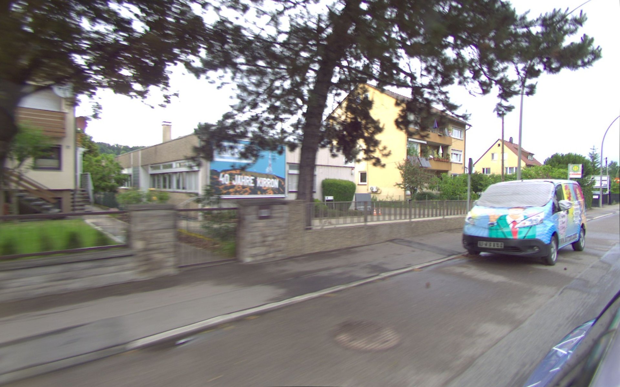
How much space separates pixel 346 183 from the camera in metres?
21.7

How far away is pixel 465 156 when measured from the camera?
38.9 m

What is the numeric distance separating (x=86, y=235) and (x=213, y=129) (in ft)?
15.7

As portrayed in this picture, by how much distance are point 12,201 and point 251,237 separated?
468 inches

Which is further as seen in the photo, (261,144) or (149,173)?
(149,173)

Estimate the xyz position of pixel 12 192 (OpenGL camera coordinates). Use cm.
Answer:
(-1132, -10, -1234)

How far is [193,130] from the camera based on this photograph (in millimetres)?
9509

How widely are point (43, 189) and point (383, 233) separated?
48.6ft

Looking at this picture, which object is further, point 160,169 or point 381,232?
point 160,169

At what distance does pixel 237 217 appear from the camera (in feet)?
20.4

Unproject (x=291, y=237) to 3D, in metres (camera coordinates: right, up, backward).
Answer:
(-0.30, -0.98, -6.78)

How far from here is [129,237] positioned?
5179mm

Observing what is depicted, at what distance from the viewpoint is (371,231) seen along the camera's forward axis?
337 inches

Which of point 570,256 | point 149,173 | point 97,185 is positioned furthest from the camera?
point 97,185

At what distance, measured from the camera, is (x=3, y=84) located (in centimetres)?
559

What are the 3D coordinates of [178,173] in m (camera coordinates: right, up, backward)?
(-7.99, 0.98, -20.14)

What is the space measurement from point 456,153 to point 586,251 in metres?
32.9

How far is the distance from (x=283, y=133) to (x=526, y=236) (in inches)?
283

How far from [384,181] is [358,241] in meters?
24.1

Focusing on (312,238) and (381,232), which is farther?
(381,232)

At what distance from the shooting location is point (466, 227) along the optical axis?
7.42 m

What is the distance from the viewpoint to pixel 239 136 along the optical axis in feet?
31.9

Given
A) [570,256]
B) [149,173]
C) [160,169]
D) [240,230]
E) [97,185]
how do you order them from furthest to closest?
1. [97,185]
2. [149,173]
3. [160,169]
4. [570,256]
5. [240,230]
